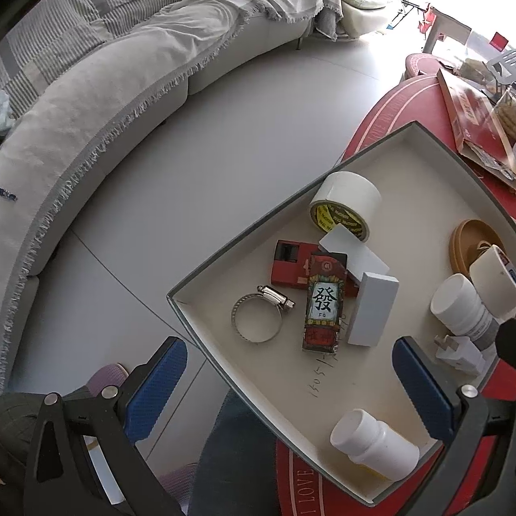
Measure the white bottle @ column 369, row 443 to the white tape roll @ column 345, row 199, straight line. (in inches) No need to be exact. 6
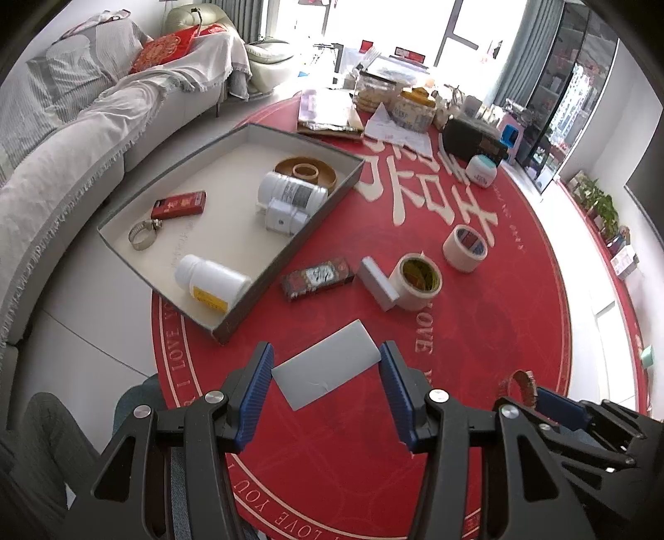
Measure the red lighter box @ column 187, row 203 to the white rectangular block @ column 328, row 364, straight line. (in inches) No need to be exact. 10
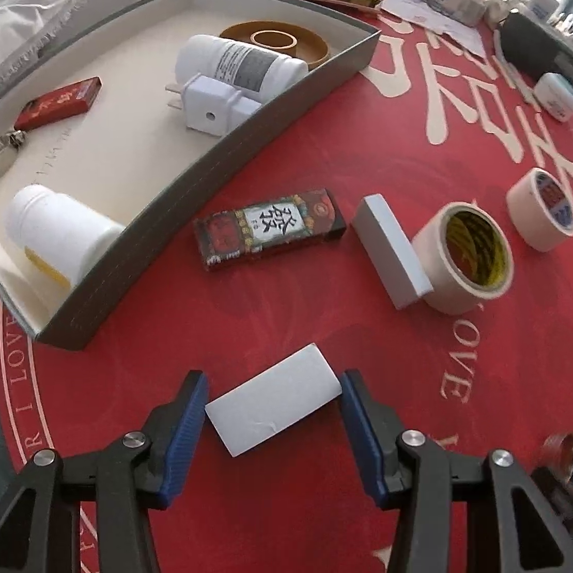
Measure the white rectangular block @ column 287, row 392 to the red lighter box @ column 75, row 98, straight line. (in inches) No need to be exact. 9
